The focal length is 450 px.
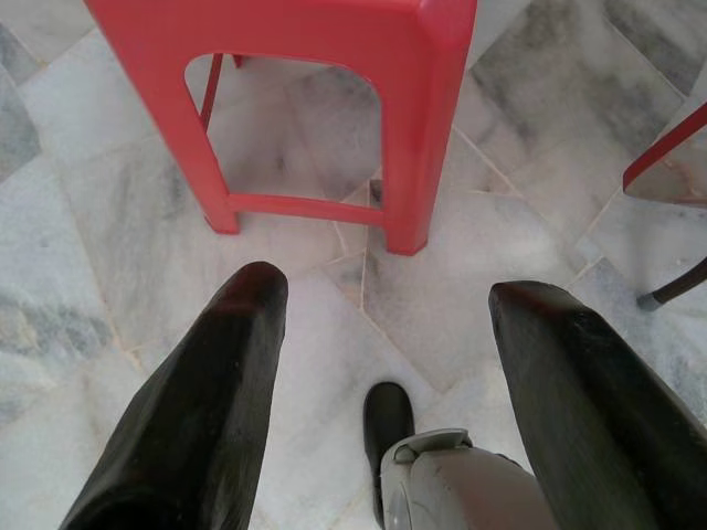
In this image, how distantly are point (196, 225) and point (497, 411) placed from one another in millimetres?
527

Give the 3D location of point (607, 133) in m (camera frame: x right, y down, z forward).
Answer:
(0.409, -0.219, 0.731)

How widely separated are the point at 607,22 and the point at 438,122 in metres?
0.63

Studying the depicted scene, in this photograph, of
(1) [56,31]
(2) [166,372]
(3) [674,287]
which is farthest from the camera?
(1) [56,31]

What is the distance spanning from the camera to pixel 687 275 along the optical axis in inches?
23.40

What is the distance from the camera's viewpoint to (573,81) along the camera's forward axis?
752 millimetres

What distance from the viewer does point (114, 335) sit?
0.66 m

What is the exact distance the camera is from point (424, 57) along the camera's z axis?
0.29 meters

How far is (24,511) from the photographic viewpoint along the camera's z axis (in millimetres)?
620

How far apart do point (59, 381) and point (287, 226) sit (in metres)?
0.40

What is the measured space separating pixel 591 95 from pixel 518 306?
808 mm

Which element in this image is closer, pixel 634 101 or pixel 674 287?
pixel 674 287

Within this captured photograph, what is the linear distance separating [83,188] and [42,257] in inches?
4.88

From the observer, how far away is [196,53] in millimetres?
312

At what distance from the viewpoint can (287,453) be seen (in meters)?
0.63

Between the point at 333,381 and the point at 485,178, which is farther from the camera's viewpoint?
the point at 485,178

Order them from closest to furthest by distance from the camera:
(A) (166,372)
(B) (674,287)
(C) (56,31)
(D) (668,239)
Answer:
(A) (166,372) < (B) (674,287) < (D) (668,239) < (C) (56,31)

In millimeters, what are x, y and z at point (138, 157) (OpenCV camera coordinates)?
(-354, -177, 721)

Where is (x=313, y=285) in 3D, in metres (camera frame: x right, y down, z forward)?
(-0.067, 0.029, 0.674)

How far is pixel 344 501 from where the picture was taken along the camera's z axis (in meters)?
0.61

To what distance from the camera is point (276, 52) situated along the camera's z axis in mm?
300

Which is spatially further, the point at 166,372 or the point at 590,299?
the point at 590,299

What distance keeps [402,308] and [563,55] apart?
52.1 cm
